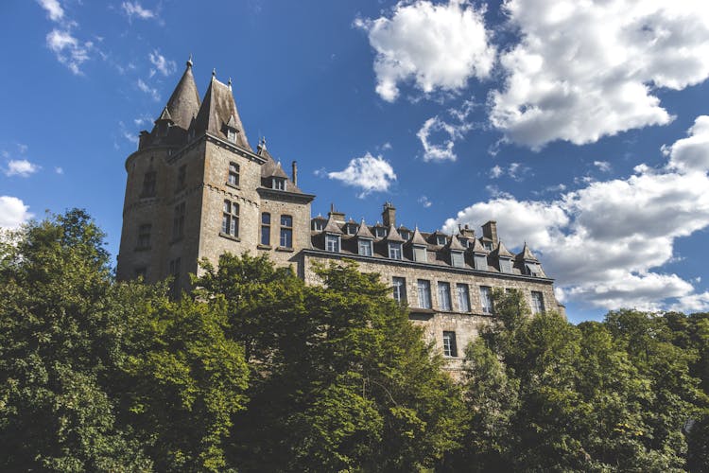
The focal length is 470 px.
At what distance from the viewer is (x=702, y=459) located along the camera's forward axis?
24016mm

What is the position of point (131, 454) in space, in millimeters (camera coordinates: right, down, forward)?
(-7521, 7361, 15742)

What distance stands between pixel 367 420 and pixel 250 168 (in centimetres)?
1751

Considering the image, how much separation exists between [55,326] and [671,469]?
82.5 ft

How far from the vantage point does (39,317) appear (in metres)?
16.2

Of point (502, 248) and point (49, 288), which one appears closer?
point (49, 288)

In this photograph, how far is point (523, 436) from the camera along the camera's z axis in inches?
859

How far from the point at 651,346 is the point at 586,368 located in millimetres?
7696

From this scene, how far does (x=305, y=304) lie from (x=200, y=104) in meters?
19.9

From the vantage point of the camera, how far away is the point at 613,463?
69.4ft

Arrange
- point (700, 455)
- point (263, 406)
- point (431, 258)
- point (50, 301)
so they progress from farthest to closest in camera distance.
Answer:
point (431, 258) → point (700, 455) → point (263, 406) → point (50, 301)

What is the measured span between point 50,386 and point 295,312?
8.88 metres

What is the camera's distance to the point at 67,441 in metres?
15.2

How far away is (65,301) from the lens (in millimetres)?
16141

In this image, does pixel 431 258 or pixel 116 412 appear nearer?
pixel 116 412

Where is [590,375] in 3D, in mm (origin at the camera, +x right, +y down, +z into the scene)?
(11484, 6743, 22688)

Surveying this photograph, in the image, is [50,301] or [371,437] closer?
[50,301]

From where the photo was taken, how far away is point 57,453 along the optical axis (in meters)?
15.0

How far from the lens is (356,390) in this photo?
20.1 metres

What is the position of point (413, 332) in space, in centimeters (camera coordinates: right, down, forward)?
(288, 467, 2270)

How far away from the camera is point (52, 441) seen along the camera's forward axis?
1510 centimetres

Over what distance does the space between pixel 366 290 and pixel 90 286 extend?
10.8m

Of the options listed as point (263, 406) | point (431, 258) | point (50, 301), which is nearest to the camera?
point (50, 301)
